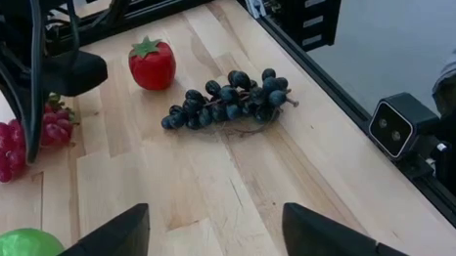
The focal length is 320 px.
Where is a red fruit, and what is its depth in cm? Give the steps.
Pixel: (152, 59)
Endpoints: (152, 41), (152, 89)
Apparent span = 89 - 41 = 48 px
Real span: about 6.3 cm
Distance = focal length * real span / apparent span = 320 * 6.3 / 48 = 42.0 cm
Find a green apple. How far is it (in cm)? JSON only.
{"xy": [23, 247], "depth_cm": 25.4}
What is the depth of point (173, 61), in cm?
42.9
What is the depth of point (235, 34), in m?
0.506
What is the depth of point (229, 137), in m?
0.372
